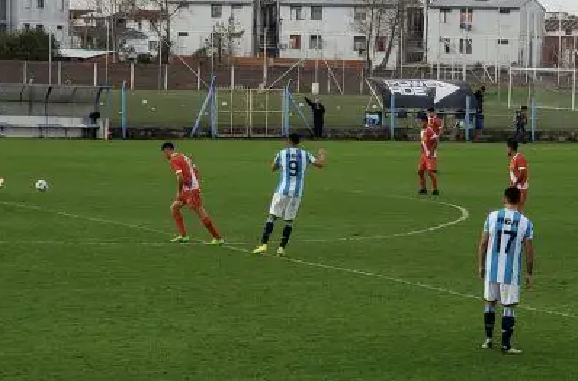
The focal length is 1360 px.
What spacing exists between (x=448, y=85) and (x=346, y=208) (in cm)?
3783

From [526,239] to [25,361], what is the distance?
605 centimetres

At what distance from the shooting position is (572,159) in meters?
54.8

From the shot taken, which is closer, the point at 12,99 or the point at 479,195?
the point at 479,195

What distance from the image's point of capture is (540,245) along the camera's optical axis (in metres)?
27.3

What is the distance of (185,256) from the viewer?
24899 millimetres

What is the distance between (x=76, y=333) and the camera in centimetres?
1770

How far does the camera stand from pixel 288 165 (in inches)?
963

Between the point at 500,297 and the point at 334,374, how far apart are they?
237 centimetres

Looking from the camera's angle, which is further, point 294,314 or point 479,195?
point 479,195

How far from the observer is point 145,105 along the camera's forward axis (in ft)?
253

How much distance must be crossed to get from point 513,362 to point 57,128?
5011 centimetres

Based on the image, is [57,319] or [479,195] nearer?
[57,319]

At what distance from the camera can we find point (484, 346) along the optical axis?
17.0m

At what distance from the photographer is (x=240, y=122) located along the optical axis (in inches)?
2780

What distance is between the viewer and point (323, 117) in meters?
67.6

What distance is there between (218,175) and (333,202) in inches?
355

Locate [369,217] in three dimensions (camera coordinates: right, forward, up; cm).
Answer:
(192, 3230, -64)

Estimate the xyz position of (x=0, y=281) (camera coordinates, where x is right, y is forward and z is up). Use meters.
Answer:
(-4.55, 21.88, -1.43)

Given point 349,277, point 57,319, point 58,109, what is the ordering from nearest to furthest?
1. point 57,319
2. point 349,277
3. point 58,109

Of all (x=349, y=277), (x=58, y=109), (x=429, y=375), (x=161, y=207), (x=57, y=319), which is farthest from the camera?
(x=58, y=109)

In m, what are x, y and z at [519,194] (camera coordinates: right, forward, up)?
(2.70, 15.88, -0.05)

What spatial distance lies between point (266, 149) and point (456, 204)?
23363mm
